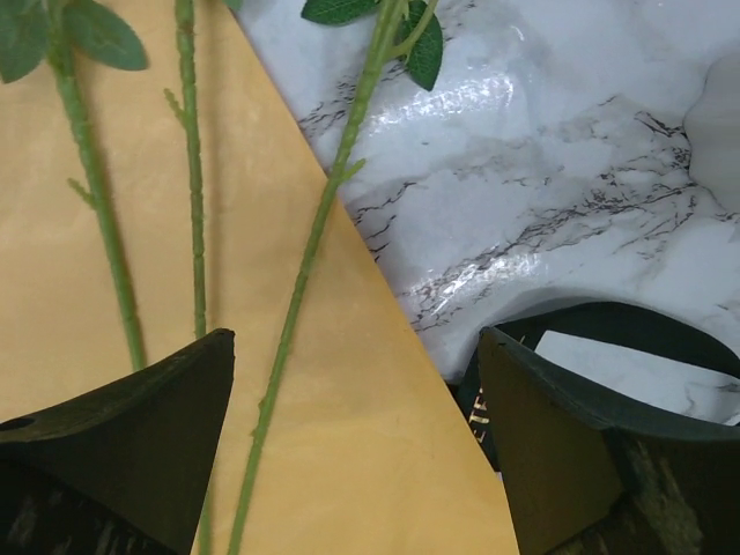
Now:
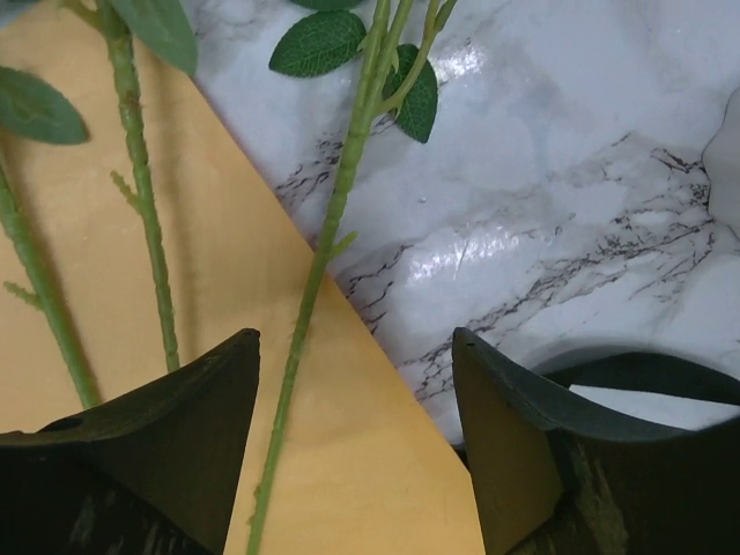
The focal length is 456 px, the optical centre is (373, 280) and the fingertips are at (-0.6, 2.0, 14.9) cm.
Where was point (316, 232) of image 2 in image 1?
[330, 161]
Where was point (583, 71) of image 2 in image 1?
[573, 36]
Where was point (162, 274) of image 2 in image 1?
[197, 182]
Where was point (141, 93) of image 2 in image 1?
[195, 23]
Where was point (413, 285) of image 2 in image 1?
[413, 220]
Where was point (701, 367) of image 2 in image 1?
[683, 325]
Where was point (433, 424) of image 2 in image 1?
[428, 358]
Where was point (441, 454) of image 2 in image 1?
[435, 392]
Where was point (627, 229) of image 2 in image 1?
[612, 185]
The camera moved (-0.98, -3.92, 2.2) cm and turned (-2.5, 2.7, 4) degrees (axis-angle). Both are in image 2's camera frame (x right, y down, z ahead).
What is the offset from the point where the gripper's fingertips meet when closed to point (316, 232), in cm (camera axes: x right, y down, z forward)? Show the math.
Match in image 1: (330, 161)
Lens distortion: small
Corrected for the turn = (330, 161) rotated by (2.5, -2.7, -4) degrees = (298, 143)
Parallax in y = 143 - 232 = -89 px
Pixels from centre = 143 - 280 = -137 px
Depth = (focal length · move down - pixels from centre · move ahead) / parallax = (456 · (-3.92) - (-137) · 2.2) / (-89) = (-1787.52 - (-301.4)) / (-89) = -1486.12 / (-89) = 16.7 cm
Right of the camera = (x - centre x) · depth / focal length = (316 - 373) · 16.7 / 456 = -2.1 cm
Down from the camera = (y - centre y) · depth / focal length = (232 - 280) · 16.7 / 456 = -1.8 cm
From the fingertips = (right, down, depth) - fingertips = (-2.1, -1.8, 16.7) - (-0.6, 2.0, 14.9) = (-1.5, -3.8, 1.8) cm
Between the fingers? no
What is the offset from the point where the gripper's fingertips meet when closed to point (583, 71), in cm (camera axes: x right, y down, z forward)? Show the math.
Match in image 1: (573, 36)
Lens distortion: small
Corrected for the turn = (573, 36) rotated by (2.5, -2.7, -4) degrees = (534, 2)
Parallax in y = 2 - 71 = -69 px
Pixels from centre = 2 - 280 = -278 px
Depth = (focal length · move down - pixels from centre · move ahead) / parallax = (456 · (-3.92) - (-278) · 2.2) / (-69) = (-1787.52 - (-611.6)) / (-69) = -1175.92 / (-69) = 17.0 cm
Right of the camera = (x - centre x) · depth / focal length = (583 - 373) · 17.0 / 456 = 7.8 cm
Down from the camera = (y - centre y) · depth / focal length = (71 - 280) · 17.0 / 456 = -7.8 cm
From the fingertips = (right, down, depth) - fingertips = (7.8, -7.8, 17.0) - (-0.6, 2.0, 14.9) = (8.4, -9.8, 2.1) cm
Between the fingers? no
